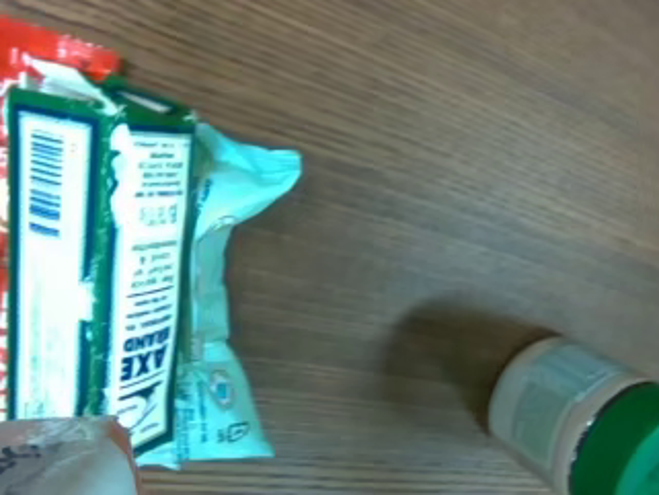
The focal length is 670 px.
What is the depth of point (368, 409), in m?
0.293
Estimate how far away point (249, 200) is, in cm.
19.4
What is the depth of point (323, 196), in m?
0.248
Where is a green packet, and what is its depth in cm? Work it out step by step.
Pixel: (101, 148)
Edge pixels: (11, 262), (187, 262)
Size in pixels = 187 - 11 = 176 px
Real size: about 4.1 cm
Depth = focal length * real size / size in pixels = 670 * 4.1 / 176 = 15.6 cm
